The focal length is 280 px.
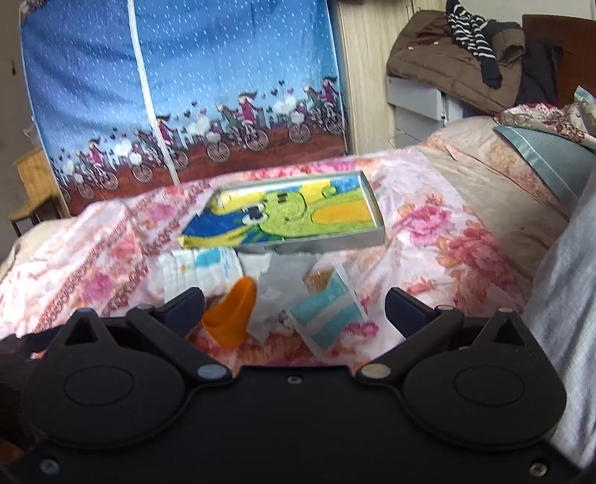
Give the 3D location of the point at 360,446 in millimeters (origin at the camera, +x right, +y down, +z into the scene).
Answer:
(10, 36, 40)

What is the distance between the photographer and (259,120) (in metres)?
1.160

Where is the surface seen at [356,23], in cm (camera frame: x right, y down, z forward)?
(26.3, -105.9, 101.1)

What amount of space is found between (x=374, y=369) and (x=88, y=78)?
4.801 feet

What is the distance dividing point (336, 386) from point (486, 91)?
1.101m

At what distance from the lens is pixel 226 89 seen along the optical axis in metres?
1.050

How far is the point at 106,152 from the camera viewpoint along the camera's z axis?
1018mm

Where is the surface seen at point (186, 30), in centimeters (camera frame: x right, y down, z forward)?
(-49.4, -92.0, 86.4)

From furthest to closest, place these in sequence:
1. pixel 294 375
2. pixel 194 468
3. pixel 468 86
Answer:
pixel 468 86
pixel 294 375
pixel 194 468

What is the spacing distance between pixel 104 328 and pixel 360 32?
146.4 cm

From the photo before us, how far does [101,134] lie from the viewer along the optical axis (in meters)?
0.966

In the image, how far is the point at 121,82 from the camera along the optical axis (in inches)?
34.81

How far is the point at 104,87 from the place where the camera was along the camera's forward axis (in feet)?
2.838

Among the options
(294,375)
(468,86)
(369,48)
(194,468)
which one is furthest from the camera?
(369,48)

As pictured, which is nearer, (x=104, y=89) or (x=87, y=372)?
(x=87, y=372)

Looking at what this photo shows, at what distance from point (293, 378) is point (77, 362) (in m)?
0.057

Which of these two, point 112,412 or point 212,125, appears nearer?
point 112,412

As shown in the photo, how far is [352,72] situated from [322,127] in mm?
318

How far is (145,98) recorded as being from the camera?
0.957 metres

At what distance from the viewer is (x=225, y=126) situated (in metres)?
1.129

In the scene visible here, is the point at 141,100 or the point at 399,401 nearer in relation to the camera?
the point at 399,401

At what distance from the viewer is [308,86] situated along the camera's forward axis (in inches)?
45.08

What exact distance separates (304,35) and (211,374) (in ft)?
4.502
